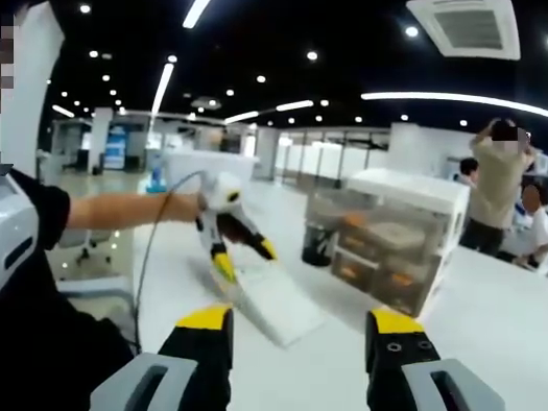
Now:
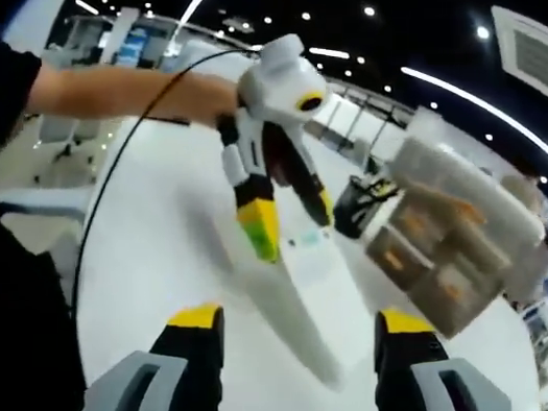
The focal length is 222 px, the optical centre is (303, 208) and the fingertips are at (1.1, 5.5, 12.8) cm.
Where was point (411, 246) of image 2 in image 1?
[358, 258]
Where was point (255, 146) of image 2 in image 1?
[213, 229]
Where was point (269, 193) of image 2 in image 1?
[224, 250]
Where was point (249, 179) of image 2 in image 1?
[214, 246]
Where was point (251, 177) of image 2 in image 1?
[214, 245]
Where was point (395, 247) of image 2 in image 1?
[347, 263]
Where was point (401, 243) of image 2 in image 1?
[351, 258]
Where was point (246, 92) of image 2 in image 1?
[201, 202]
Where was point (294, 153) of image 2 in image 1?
[241, 225]
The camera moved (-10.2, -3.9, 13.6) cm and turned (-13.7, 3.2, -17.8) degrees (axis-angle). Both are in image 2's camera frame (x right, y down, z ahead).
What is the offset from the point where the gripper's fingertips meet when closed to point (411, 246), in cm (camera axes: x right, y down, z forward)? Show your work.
In image 1: (358, 258)
Lens distortion: too large to triangulate
Depth ≈ 31.0 cm
Right of the camera ≈ 16.7 cm
Down from the camera ≈ 6.0 cm
Offset = (right, down, depth) - fingertips = (16.7, 6.0, 31.0) - (1.1, 5.5, 12.8) = (15.6, 0.5, 18.2) cm
Is that point where the fingertips would close? no
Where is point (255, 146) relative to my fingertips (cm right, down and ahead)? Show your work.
In image 1: (213, 229)
Lens distortion: too large to triangulate
Depth ≈ 17.8 cm
Right of the camera ≈ -4.1 cm
Down from the camera ≈ -5.2 cm
Offset = (right, down, depth) - fingertips = (-4.1, -5.2, 17.8) - (1.1, 5.5, 12.8) = (-5.2, -10.7, 5.0) cm
Is that point where the fingertips would close? no
